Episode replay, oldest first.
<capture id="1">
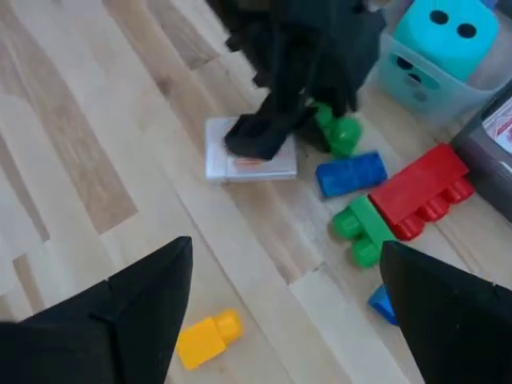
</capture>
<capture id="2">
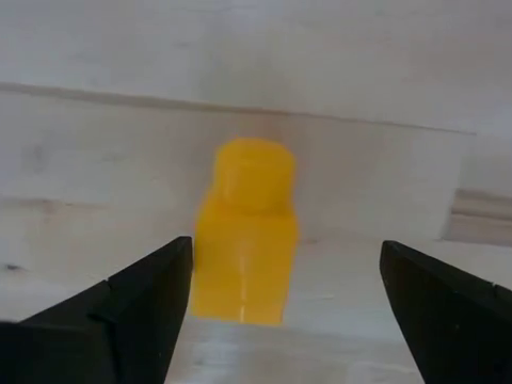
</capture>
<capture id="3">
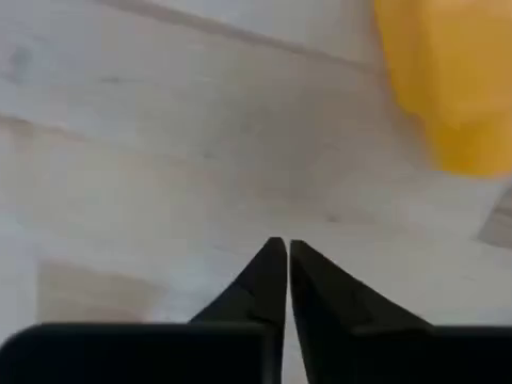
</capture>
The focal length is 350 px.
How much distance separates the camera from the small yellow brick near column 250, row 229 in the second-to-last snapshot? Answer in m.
around 0.109 m

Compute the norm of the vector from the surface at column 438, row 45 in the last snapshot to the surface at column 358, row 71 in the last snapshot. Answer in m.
around 0.032 m

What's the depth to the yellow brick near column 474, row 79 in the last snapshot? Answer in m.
around 0.071 m

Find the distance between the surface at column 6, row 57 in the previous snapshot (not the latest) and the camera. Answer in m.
around 0.118 m

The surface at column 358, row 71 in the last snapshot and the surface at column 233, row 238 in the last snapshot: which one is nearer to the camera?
the surface at column 358, row 71 in the last snapshot

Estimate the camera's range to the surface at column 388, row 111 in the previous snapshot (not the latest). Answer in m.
around 0.121 m

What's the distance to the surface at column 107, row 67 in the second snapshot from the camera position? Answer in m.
around 0.119 m

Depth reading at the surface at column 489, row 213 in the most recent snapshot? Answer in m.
around 0.118 m

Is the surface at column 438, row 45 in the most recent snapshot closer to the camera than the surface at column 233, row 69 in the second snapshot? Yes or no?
yes

